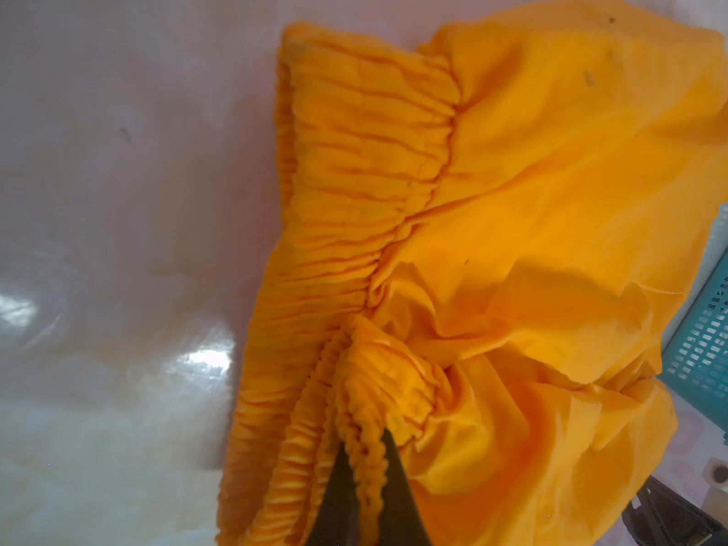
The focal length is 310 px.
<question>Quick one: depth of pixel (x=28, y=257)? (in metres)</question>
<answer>0.069 m</answer>
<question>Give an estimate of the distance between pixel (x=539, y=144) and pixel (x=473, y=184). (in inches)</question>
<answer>1.0 in</answer>
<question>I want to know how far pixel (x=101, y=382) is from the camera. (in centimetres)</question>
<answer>8.5 cm</answer>
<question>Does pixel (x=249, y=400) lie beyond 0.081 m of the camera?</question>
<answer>yes</answer>
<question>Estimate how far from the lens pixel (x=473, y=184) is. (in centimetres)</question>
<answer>9.2 cm</answer>
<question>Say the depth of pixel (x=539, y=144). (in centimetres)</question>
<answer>9.5 cm</answer>
